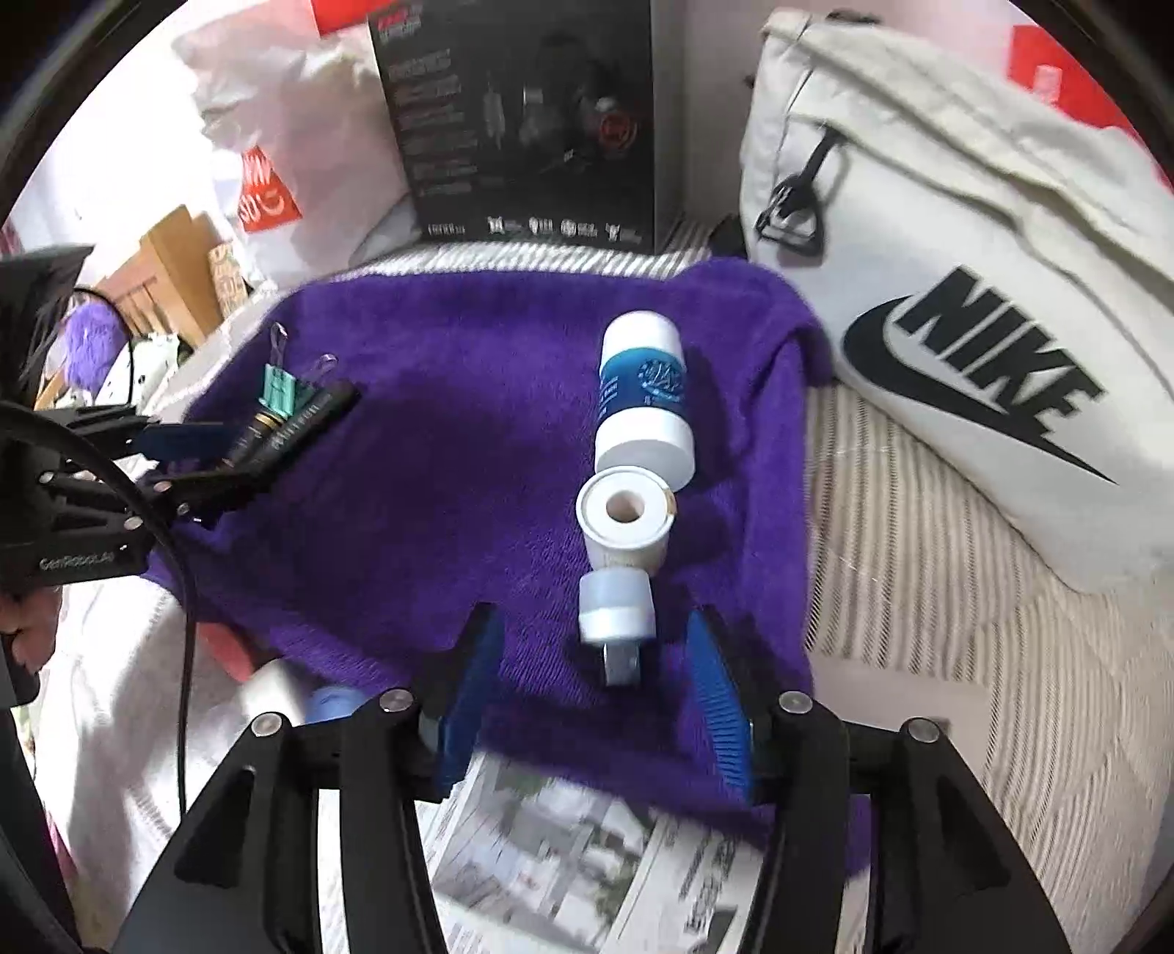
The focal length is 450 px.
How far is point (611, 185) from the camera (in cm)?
25.2
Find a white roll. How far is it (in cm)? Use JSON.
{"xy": [625, 508], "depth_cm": 14.4}
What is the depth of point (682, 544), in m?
0.162
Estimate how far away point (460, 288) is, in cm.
23.0
